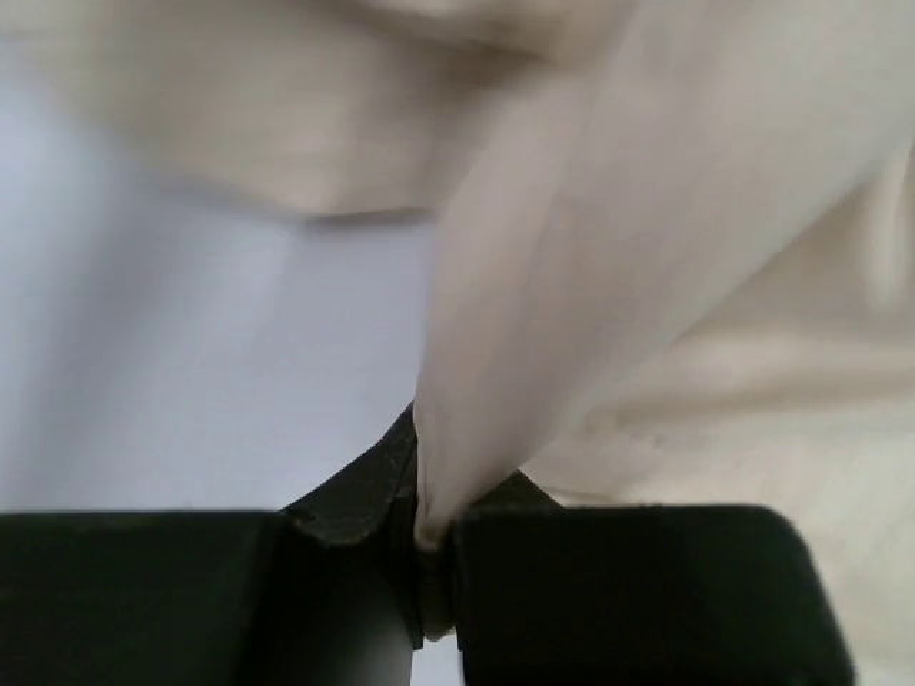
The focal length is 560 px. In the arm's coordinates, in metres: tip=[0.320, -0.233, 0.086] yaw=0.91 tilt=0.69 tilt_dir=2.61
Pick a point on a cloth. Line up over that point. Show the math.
Cloth: at (672, 317)
Where the gripper would land: (451, 388)
Gap right in the image ~ 0.069 m
Gap up in the image ~ 0.020 m
Image right, in the arm's axes = (cos(yaw), sin(yaw)) = (cos(0.91), sin(0.91)) = (0.614, 0.790)
Image up, in the arm's axes = (-sin(yaw), cos(yaw)) = (-0.790, 0.614)
Move = gap right * image right + gap up * image up = 0.069 * (0.614, 0.790) + 0.020 * (-0.790, 0.614) = (0.027, 0.067) m
Goal = tip + move = (0.320, -0.233) + (0.027, 0.067) = (0.347, -0.166) m
Length of the move = sqrt(0.027**2 + 0.067**2) = 0.072 m
Lined up to begin with (within 0.02 m)? 0.072 >= 0.02, so no
